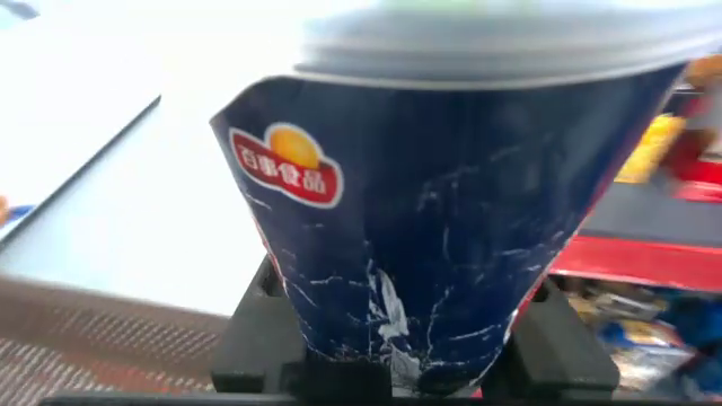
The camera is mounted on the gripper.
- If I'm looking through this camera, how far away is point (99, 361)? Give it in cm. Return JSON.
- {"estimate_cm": 36.7}
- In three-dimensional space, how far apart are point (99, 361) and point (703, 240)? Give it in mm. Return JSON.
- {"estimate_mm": 597}
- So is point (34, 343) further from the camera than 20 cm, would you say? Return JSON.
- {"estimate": true}
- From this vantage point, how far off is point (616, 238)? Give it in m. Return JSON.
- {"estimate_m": 0.356}
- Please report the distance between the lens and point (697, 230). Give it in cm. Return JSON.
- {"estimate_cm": 36.1}
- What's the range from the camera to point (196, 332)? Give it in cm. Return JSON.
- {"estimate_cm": 34.5}
